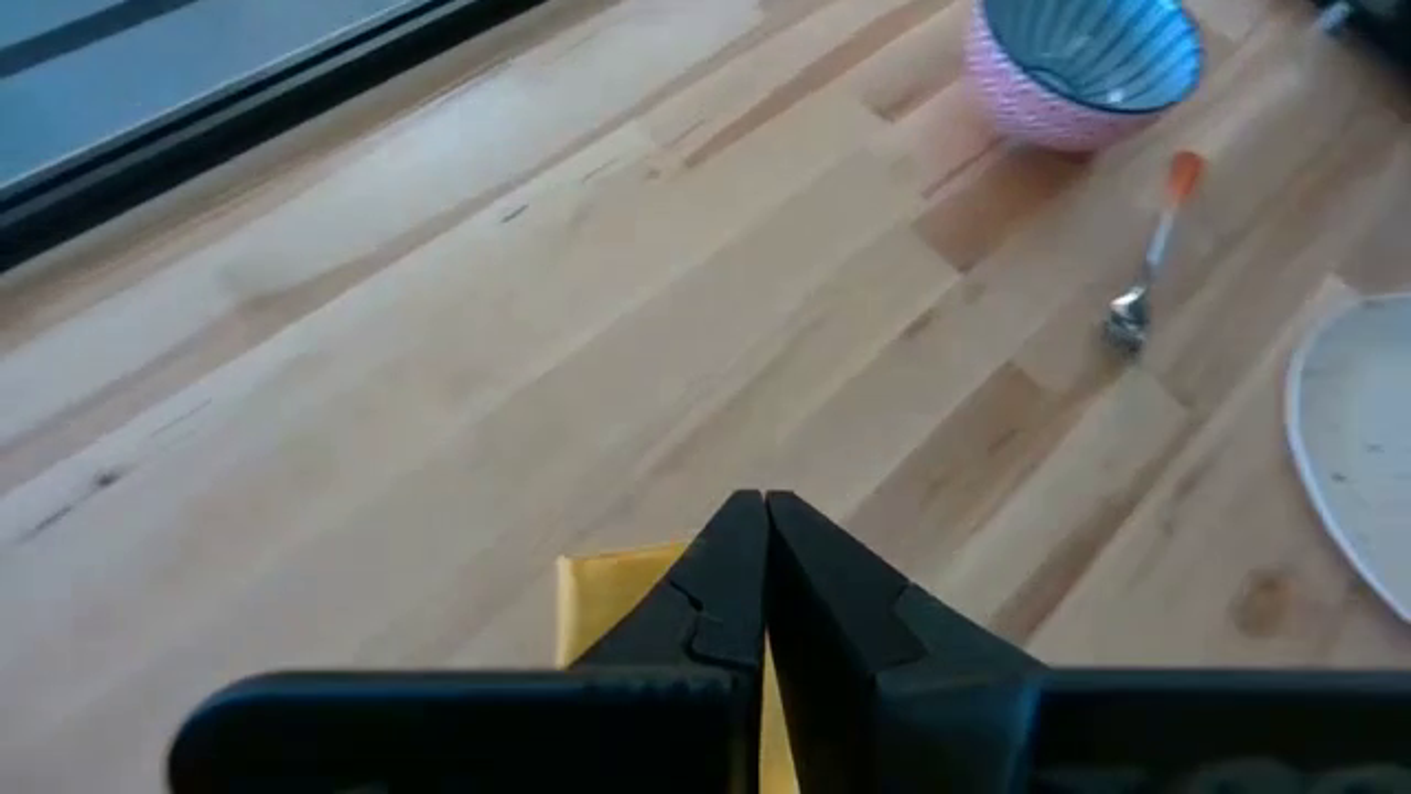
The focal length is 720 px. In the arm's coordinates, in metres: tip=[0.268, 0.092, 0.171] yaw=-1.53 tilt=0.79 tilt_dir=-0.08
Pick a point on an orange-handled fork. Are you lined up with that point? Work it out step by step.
Orange-handled fork: pixel (1154, 254)
Spot straight below the gripper: (684, 653)
Gap right in the picture ~ 0.255 m
Gap up in the picture ~ 0.207 m
Picture right, in the arm's axes = (cos(yaw), sin(yaw)) = (cos(-1.53), sin(-1.53)) = (0.041, -0.999)
Picture up, in the arm's axes = (-sin(yaw), cos(yaw)) = (0.999, 0.041)
Move = gap right * picture right + gap up * picture up = 0.255 * (0.041, -0.999) + 0.207 * (0.999, 0.041) = (0.217, -0.246) m
Goal = tip + move = (0.268, 0.092) + (0.217, -0.246) = (0.485, -0.154) m
Distance to move = sqrt(0.217**2 + (-0.246)**2) = 0.328 m
Lined up (within 0.02 m)? 0.328 >= 0.02, so no
